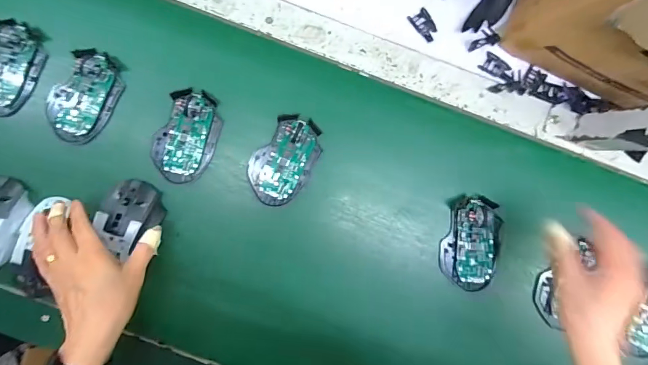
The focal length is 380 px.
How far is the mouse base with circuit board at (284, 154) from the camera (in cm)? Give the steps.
Endpoints: (312, 120), (258, 199)
Physical size ≈ 12.0 cm
Size in the image = √((312 − 258)² + (199 − 120)²) = 96 px
Depth = focal length × physical size / size in the image = 380 × 12.0 / 96 = 47.5 cm
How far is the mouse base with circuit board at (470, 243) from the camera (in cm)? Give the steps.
Endpoints: (480, 195), (462, 289)
Physical size ≈ 12.0 cm
Size in the image = √((480 − 462)² + (289 − 195)²) = 96 px
Depth = focal length × physical size / size in the image = 380 × 12.0 / 96 = 47.5 cm
